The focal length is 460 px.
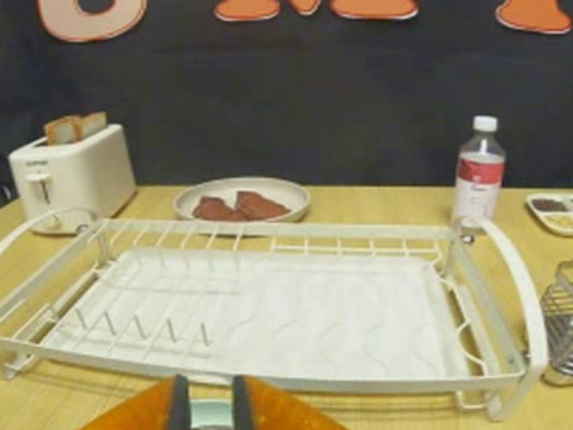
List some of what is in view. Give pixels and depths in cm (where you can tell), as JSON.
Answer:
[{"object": "water bottle", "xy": [478, 173]}, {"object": "white toaster", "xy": [71, 175], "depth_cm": 59.6}, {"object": "white wire dish rack", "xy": [256, 311]}]

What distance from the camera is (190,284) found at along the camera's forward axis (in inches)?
19.42

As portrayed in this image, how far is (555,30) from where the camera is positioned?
700 mm

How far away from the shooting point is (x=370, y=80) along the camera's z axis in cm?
79.4

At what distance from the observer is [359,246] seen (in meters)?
0.601

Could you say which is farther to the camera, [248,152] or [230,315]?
[248,152]

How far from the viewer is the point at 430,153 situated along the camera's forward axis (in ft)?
2.714

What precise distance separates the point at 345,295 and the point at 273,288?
0.077 m

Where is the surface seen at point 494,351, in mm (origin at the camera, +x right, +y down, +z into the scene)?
(181, 127, 351)

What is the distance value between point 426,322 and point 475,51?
587 mm

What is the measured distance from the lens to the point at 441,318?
1.424 ft

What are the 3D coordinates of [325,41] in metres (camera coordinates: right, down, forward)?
(0.081, -0.352, 0.779)

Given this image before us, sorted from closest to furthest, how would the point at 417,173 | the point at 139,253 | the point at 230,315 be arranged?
the point at 230,315 < the point at 139,253 < the point at 417,173

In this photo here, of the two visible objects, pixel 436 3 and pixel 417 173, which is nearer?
pixel 436 3

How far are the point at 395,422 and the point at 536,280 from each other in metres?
0.324

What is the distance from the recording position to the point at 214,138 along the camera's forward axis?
874 millimetres

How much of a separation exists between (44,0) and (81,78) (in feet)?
0.764

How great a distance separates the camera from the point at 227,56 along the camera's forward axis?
0.813m
